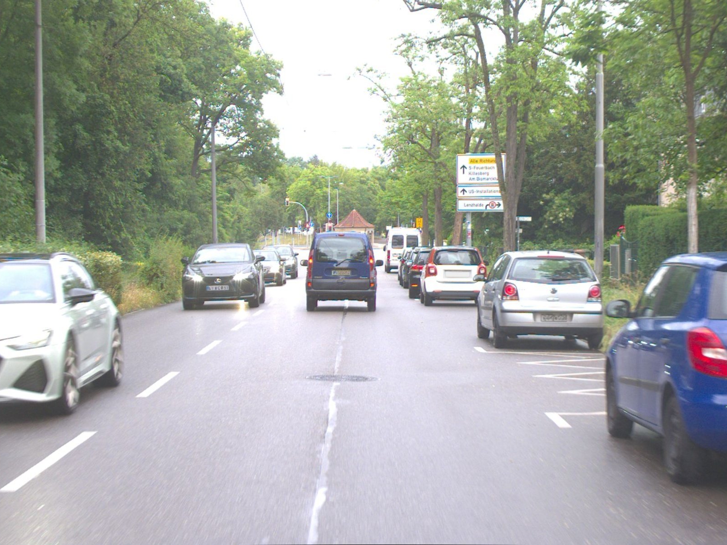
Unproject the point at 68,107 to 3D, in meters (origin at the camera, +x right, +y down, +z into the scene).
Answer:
(-11.11, -6.16, 58.68)

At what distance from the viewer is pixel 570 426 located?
43.3ft

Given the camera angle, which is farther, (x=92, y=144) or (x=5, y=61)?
(x=92, y=144)

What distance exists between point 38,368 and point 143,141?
179 feet

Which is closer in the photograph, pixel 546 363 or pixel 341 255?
pixel 546 363

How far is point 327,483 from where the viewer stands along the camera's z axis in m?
9.92

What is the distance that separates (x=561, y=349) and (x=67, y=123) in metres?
40.7

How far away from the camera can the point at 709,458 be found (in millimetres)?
9713

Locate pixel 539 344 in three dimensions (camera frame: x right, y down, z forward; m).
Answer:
(2.67, 1.09, 23.58)

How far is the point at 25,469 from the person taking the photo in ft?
34.5

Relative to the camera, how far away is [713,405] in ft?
31.3

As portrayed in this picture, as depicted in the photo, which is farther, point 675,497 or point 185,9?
point 185,9

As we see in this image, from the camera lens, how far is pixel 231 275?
126 ft

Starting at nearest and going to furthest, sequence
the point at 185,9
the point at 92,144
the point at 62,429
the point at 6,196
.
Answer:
1. the point at 62,429
2. the point at 6,196
3. the point at 92,144
4. the point at 185,9

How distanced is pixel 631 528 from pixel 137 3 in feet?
166

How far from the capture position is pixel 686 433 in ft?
32.7

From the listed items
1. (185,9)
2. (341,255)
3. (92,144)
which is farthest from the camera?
(185,9)

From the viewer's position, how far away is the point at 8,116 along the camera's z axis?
57251mm

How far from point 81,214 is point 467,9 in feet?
79.8

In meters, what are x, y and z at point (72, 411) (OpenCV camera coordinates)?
(-2.64, 1.25, 14.14)

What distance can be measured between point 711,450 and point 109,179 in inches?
2206

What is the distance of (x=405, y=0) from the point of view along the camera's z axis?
172ft

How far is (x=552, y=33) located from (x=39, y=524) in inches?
1579
